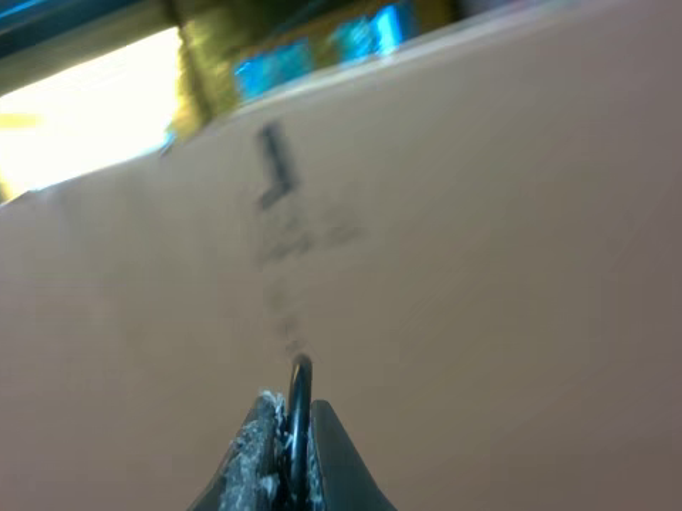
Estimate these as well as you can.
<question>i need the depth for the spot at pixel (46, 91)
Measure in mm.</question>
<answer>Depth: 3088 mm.</answer>
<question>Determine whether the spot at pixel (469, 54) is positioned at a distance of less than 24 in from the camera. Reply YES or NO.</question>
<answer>YES.</answer>
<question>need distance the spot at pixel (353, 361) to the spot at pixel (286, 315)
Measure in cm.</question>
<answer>Approximately 7.9 cm.</answer>
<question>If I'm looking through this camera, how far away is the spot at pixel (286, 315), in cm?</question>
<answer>Close to 43.4 cm.</answer>
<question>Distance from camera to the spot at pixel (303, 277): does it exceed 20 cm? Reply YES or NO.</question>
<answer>YES.</answer>
